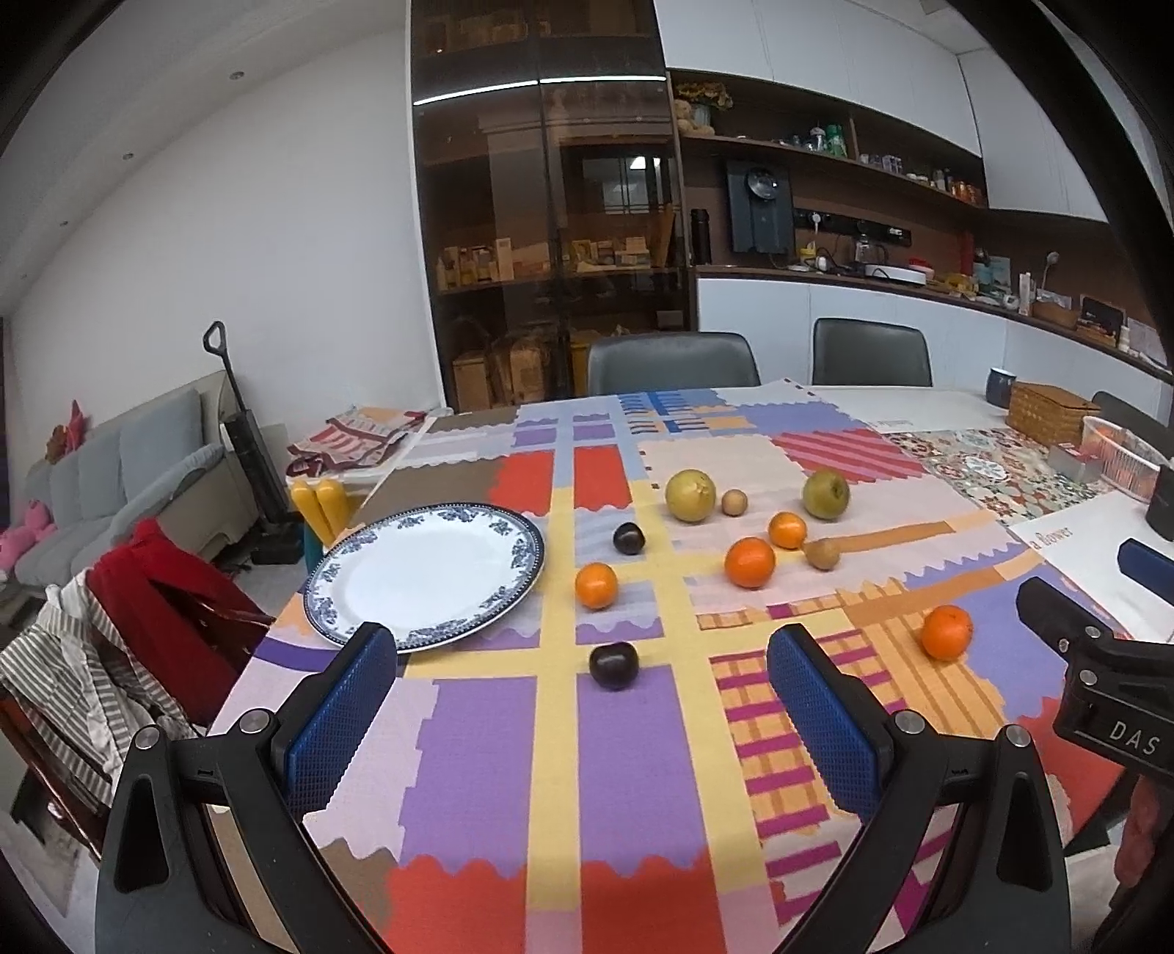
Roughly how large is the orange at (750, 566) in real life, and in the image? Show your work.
True size ≈ 3.8 cm
Endpoints: (750, 537), (750, 588)
Apparent size = 588 − 537 = 51 px
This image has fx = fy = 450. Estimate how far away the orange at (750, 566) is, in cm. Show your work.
Depth = focal length × true size / apparent size = 450 × 3.8 / 51 = 33.5 cm
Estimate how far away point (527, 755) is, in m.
0.218
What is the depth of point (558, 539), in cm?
41.2
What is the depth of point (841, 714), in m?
0.069
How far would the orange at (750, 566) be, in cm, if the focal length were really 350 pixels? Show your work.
Depth = focal length × true size / apparent size = 350 × 3.8 / 51 = 26.1 cm
